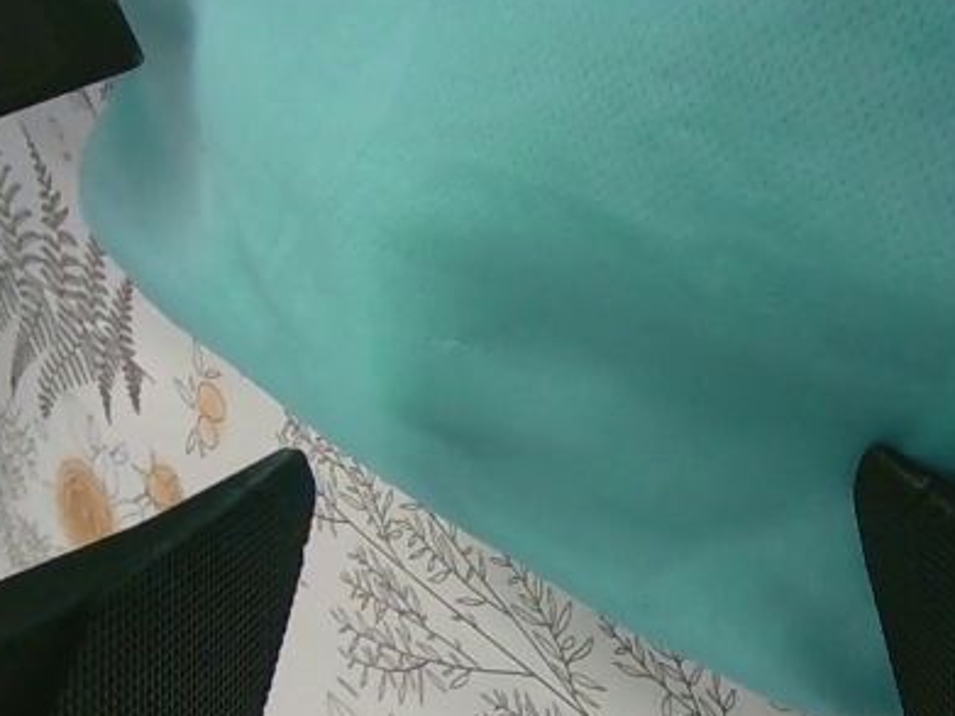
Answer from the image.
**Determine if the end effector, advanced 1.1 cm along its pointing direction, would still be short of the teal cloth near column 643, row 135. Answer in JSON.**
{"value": true}

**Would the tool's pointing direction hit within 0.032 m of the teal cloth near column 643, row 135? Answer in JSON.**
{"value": false}

